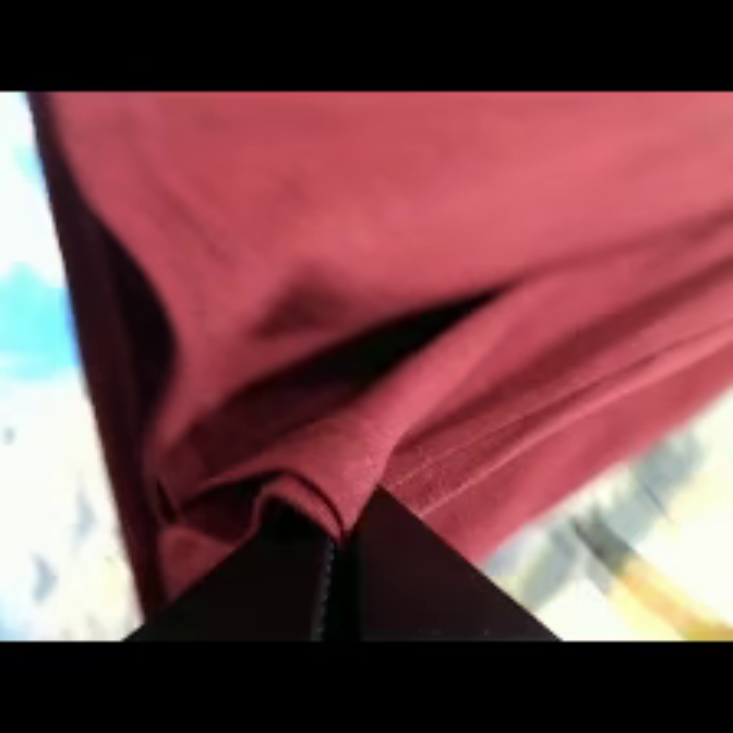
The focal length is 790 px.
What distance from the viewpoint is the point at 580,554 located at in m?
0.396

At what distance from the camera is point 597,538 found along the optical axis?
403 millimetres

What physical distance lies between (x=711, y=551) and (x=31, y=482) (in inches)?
17.59

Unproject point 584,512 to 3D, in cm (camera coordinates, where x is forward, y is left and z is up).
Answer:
(38.8, -12.0, -6.6)

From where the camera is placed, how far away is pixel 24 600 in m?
0.210

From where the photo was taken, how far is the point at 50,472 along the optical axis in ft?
0.682

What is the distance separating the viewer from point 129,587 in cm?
22.9

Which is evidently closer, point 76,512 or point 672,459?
point 76,512

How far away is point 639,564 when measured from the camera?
44.1cm

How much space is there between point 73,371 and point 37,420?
1.6 cm

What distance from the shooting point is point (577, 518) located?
385 millimetres

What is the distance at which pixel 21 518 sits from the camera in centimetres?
20.5

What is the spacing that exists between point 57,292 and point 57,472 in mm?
49

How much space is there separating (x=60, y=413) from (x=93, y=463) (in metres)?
0.017

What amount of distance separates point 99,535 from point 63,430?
0.034 meters

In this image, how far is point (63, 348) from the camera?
201mm

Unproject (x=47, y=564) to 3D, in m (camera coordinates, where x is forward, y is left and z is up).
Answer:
(0.213, 0.080, -0.050)

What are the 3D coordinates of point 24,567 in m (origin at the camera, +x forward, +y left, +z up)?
(0.208, 0.084, -0.050)

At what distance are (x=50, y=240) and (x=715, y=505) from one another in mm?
447
